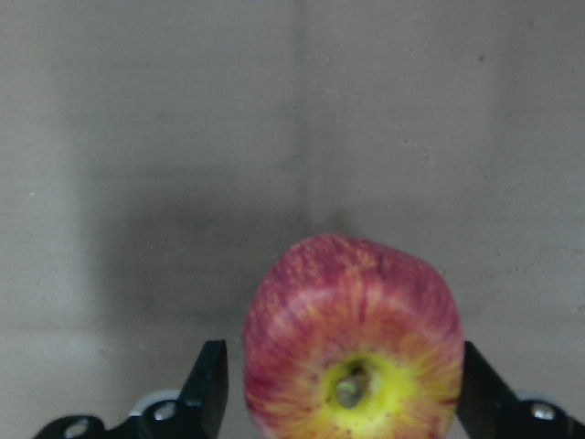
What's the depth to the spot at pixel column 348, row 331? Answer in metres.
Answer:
0.105 m
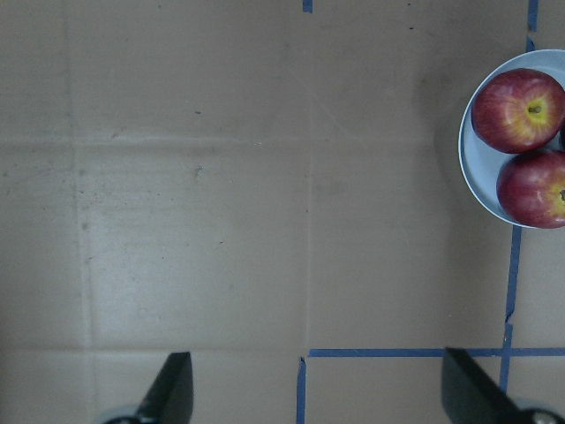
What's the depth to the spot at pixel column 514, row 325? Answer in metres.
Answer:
0.474 m
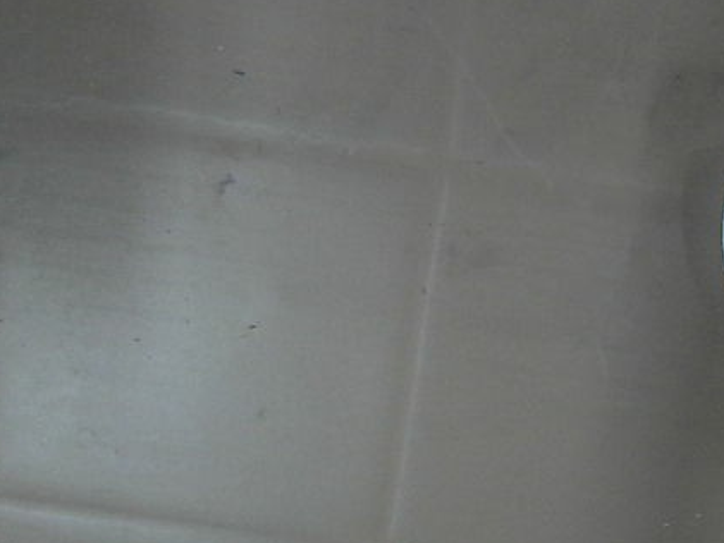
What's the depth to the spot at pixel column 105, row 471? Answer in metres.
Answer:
0.489 m
